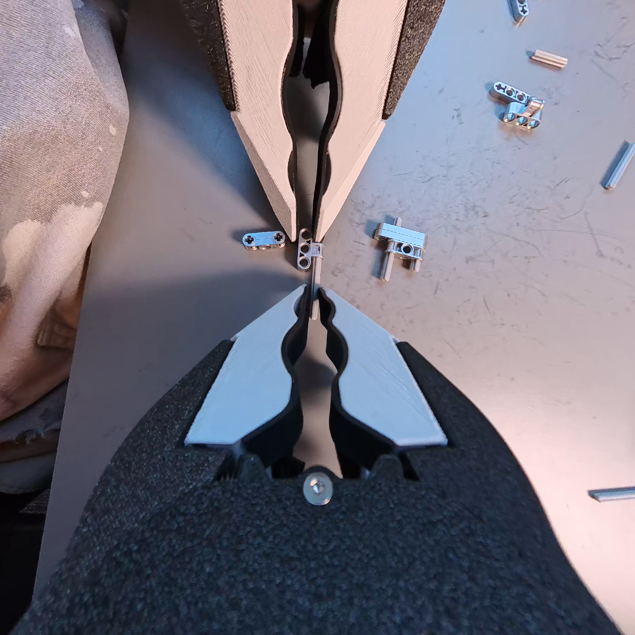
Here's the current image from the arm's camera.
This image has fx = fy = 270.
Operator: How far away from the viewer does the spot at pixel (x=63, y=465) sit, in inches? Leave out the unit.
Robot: 5.3
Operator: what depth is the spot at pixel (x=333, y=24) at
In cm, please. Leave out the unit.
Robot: 9.4
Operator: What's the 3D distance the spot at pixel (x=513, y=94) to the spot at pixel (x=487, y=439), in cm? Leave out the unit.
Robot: 22.6
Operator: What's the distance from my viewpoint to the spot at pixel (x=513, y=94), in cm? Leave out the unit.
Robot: 17.6
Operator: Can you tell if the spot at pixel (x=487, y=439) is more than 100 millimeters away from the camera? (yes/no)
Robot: no
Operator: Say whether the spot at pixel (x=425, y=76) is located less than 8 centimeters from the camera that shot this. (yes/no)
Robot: no
